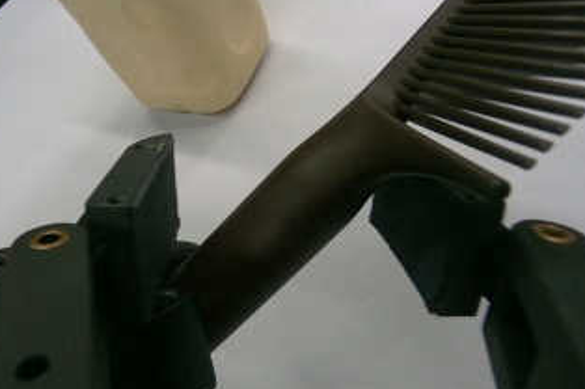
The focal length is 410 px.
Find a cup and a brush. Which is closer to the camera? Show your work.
Cup: at (164, 8), depth ≈ 19.4 cm
Brush: at (496, 73), depth ≈ 7.2 cm
Depths: 7.2 < 19.4
Closer: brush
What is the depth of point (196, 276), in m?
0.079
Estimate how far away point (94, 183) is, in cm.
26.3
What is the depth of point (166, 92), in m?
0.248
